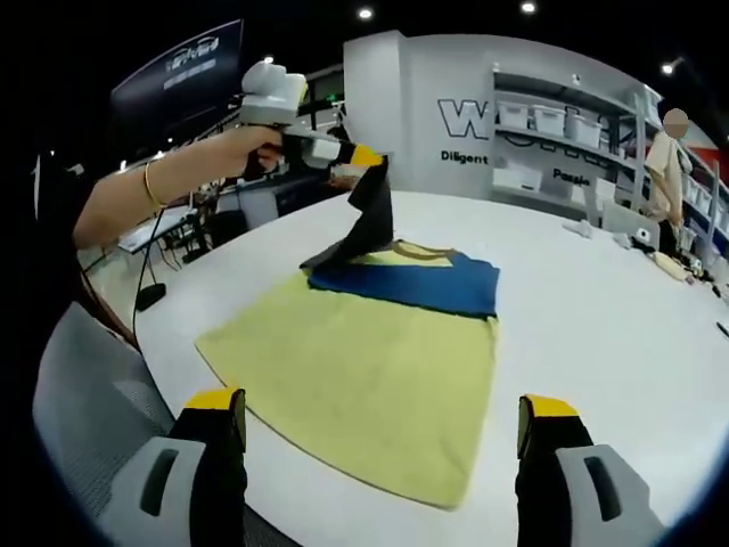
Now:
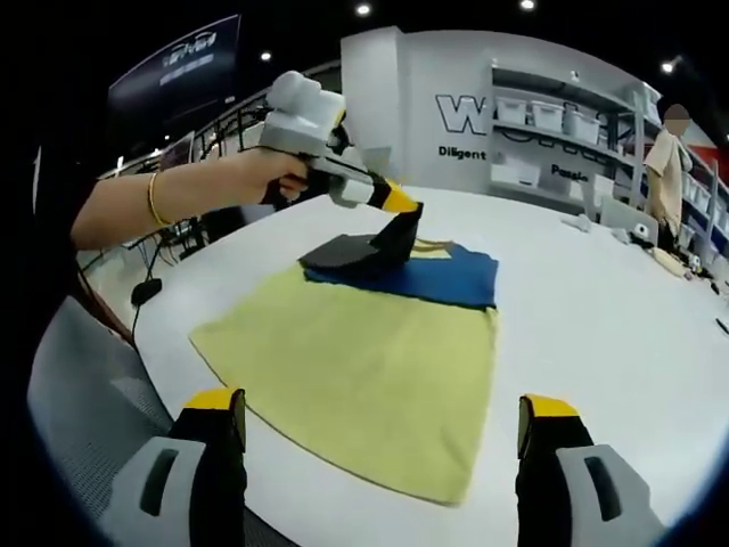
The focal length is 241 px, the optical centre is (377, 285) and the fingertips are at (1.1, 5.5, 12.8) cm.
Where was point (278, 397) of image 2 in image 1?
[280, 402]
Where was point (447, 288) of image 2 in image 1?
[448, 297]
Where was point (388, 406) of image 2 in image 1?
[389, 412]
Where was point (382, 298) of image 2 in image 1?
[384, 306]
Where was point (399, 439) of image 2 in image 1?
[398, 444]
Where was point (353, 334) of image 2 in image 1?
[356, 342]
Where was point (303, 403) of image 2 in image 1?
[305, 409]
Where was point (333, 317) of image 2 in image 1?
[335, 325]
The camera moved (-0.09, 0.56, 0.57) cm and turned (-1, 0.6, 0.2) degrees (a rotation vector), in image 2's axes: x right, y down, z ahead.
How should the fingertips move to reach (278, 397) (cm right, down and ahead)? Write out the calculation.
In image 1: (280, 402)
Lens distortion: too large to triangulate
Estimated depth: about 19.9 cm
Right of the camera: about -9.5 cm
Down from the camera: about 10.7 cm
From the fingertips = (right, down, depth) - fingertips = (-9.5, 10.7, 19.9) - (1.1, 5.5, 12.8) = (-10.6, 5.2, 7.1) cm
If I closed now, would that point be between the fingertips? no
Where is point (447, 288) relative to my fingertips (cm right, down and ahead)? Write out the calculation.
In image 1: (448, 297)
Lens distortion: small
Corrected for the turn = (448, 297) rotated by (1, -0.6, -0.2) degrees = (445, 293)
Shift in y = 293 - 288 = 5 px, too small to triangulate
Estimated depth: about 33.6 cm
Right of the camera: about 10.0 cm
Down from the camera: about 0.6 cm
From the fingertips = (right, down, depth) - fingertips = (10.0, 0.6, 33.6) - (1.1, 5.5, 12.8) = (8.9, -4.9, 20.8) cm
If I closed now, would that point be between the fingertips? no
